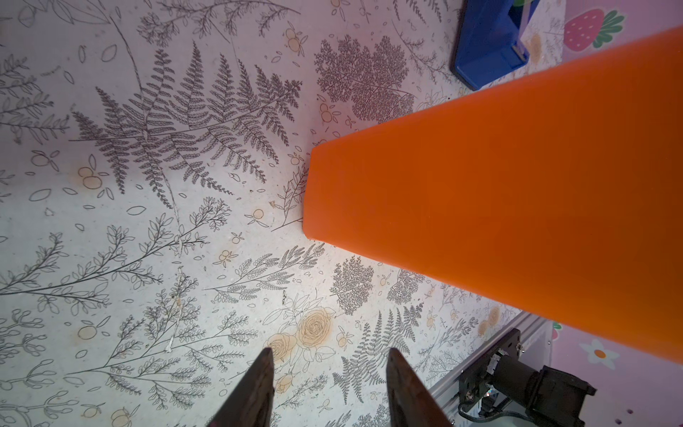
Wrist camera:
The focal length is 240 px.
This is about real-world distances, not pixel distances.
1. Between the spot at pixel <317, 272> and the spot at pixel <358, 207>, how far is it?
113 mm.
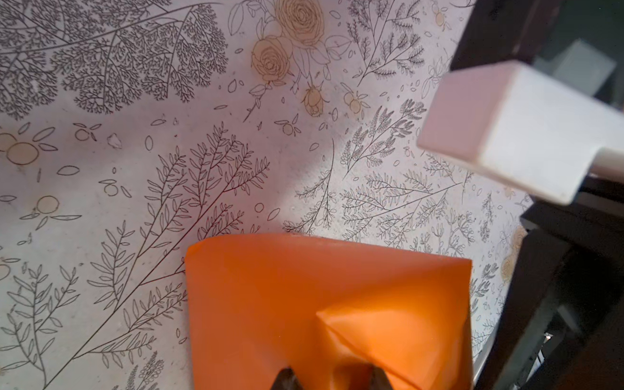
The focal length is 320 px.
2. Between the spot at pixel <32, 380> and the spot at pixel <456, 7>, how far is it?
421 mm.
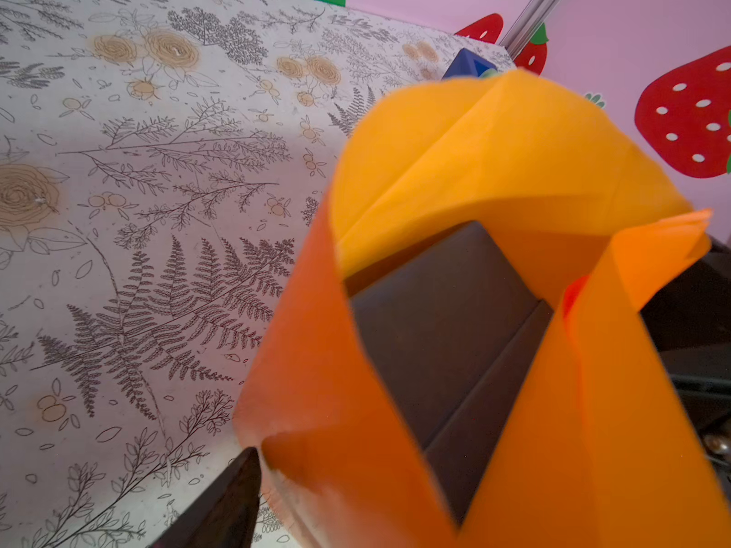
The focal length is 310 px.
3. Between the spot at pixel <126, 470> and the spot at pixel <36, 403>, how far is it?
55 mm.
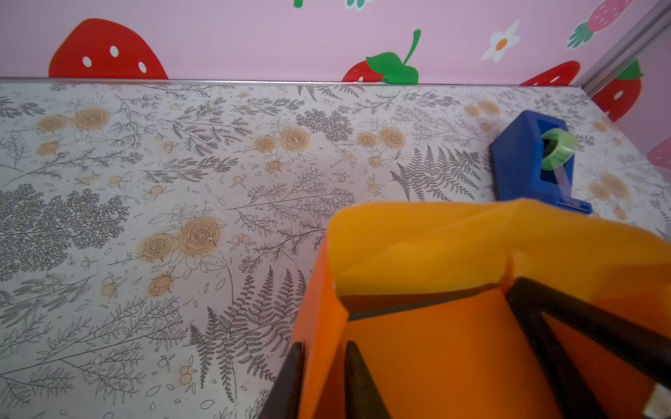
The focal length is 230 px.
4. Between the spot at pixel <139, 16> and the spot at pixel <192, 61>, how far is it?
69 mm.
